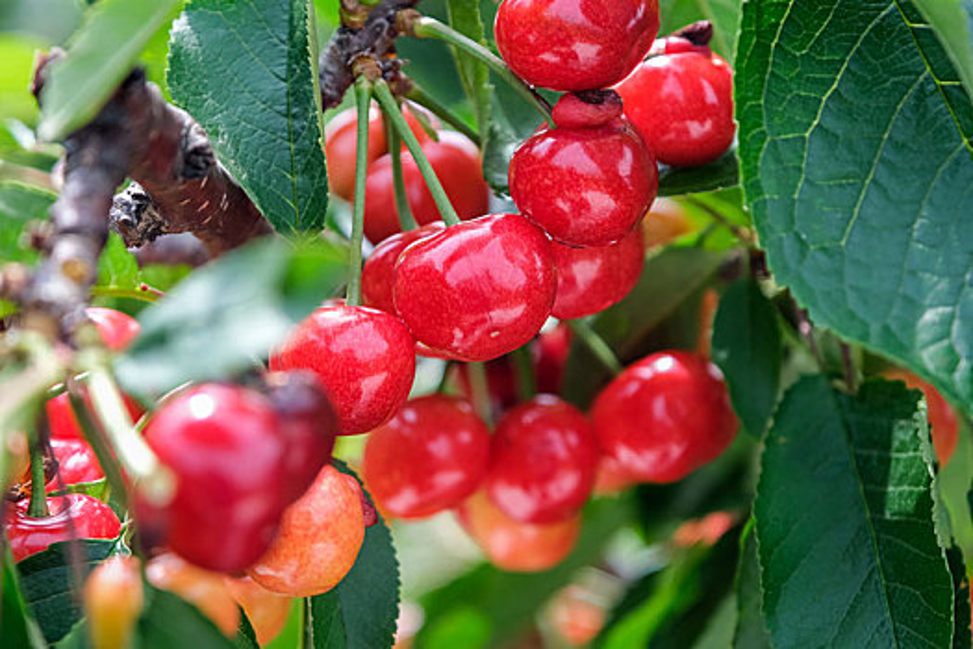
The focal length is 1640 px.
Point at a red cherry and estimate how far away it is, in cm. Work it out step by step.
Pixel: (217, 477)
Opposite edges: (214, 570), (219, 384)
Span in pixels = √((219 − 214)² + (570 − 384)²) = 186 px
Actual span ≈ 2.0 cm
Distance = focal length × actual span / span in pixels = 1640 × 2.0 / 186 = 17.6 cm
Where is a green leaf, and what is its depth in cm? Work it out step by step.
Pixel: (228, 314)
Opposite edges: (119, 379), (343, 249)
Span in pixels = √((343 − 119)² + (379 − 249)²) = 259 px
Actual span ≈ 2.8 cm
Distance = focal length × actual span / span in pixels = 1640 × 2.8 / 259 = 17.7 cm
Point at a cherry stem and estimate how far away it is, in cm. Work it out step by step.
Pixel: (358, 188)
Opposite edges: (353, 305), (364, 75)
Span in pixels = √((364 − 353)² + (305 − 75)²) = 230 px
Actual span ≈ 4.2 cm
Distance = focal length × actual span / span in pixels = 1640 × 4.2 / 230 = 29.9 cm
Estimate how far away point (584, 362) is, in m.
0.402
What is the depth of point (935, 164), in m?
0.262
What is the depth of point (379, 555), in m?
0.308
